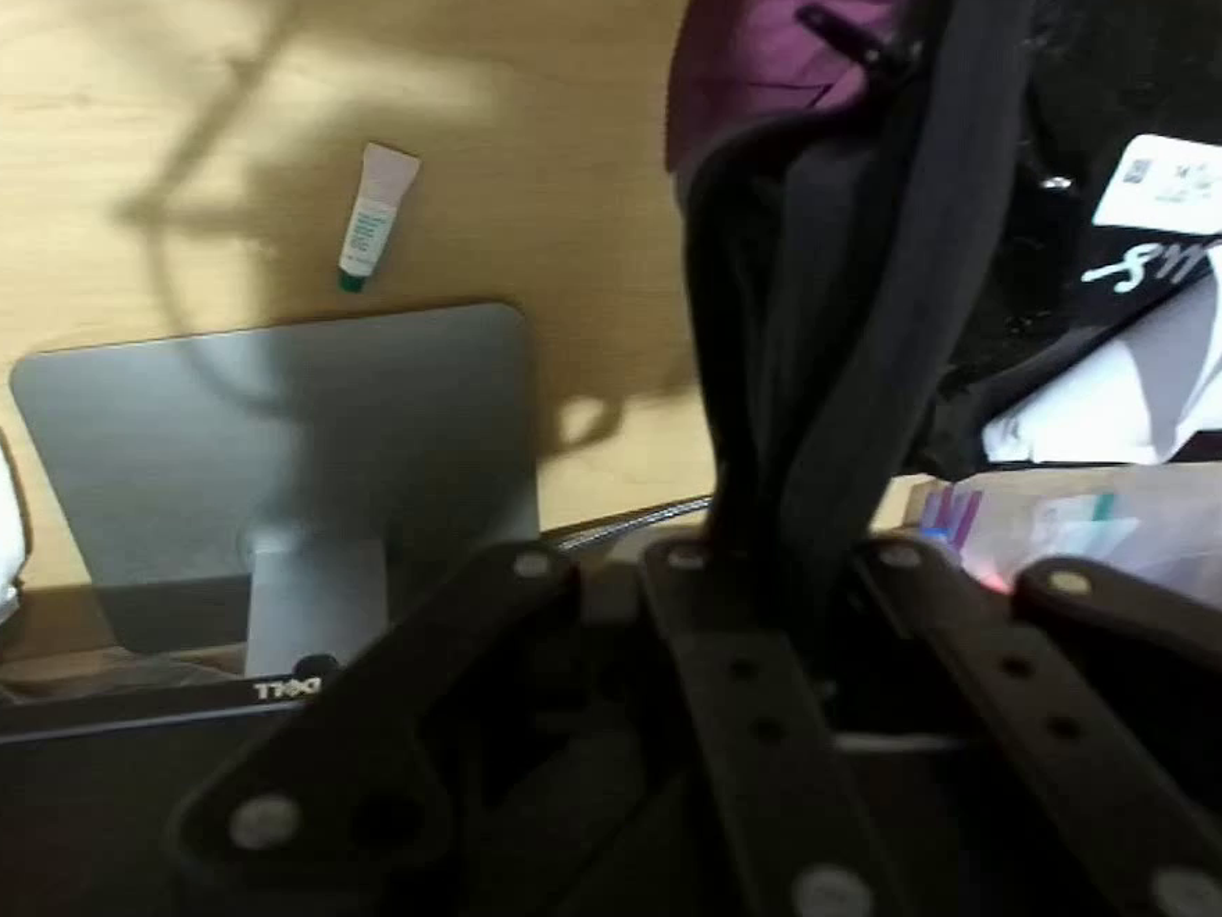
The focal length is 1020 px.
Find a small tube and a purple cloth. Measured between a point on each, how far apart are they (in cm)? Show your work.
Small tube: pixel (392, 168), depth: about 45.4 cm
Purple cloth: pixel (731, 53), depth: about 43.8 cm
Gap in the image plane: about 15.5 cm
Depth gap = 45.4 - 43.8 = 1.6 cm
Distance = sqrt(gap in the image plane^2 + depth gap^2) = sqrt(15.5^2 + 1.6^2) = 15.6 cm
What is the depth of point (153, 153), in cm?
43.4
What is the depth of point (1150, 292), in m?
0.530
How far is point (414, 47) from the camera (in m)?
0.428
